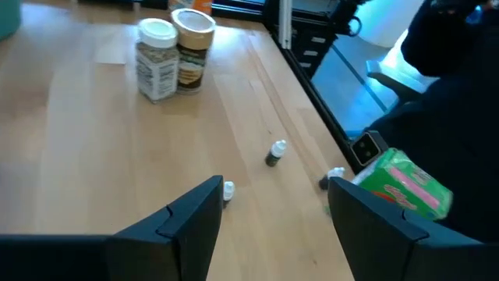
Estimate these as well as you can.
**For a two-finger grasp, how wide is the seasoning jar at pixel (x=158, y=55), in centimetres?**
5.4 cm

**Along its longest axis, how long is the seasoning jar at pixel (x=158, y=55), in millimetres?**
110 mm

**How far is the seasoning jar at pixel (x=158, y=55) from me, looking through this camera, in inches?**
12.5 in

